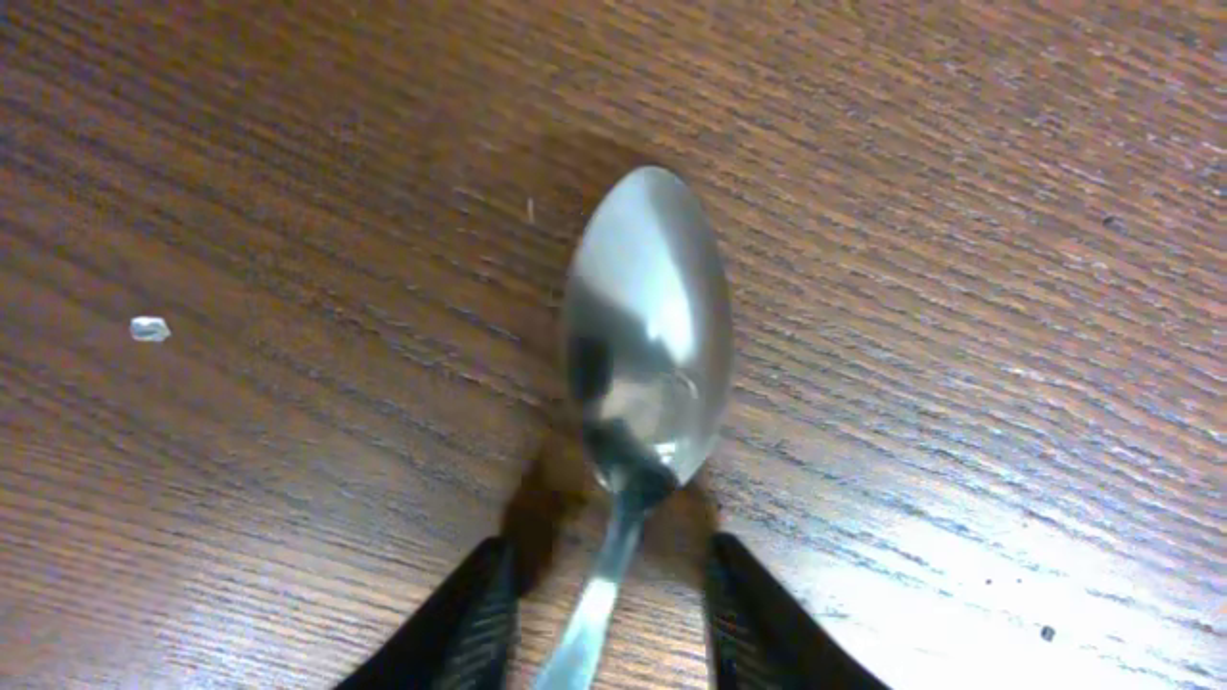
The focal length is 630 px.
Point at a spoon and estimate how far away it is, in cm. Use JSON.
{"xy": [648, 326], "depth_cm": 8.0}
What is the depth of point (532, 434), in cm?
9.4
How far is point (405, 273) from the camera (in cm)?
8.8
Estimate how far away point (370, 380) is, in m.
0.092
